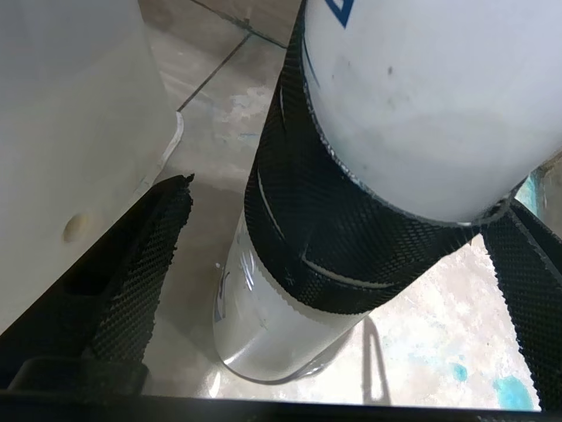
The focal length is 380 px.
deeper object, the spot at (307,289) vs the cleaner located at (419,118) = spot at (307,289)
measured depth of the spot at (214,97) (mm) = 345
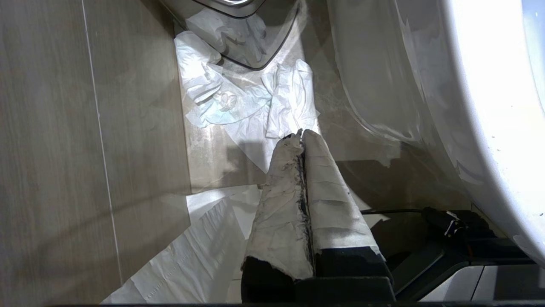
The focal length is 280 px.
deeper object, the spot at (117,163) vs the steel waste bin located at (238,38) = steel waste bin located at (238,38)
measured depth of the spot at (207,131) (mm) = 597
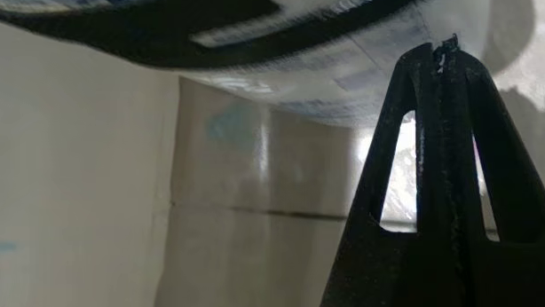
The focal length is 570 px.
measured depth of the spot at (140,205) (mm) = 291
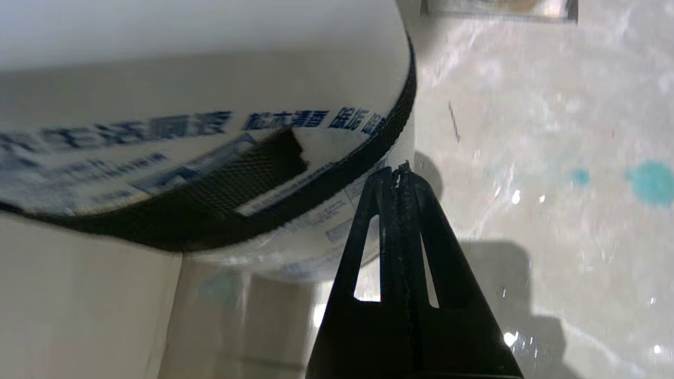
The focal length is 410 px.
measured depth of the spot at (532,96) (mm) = 268
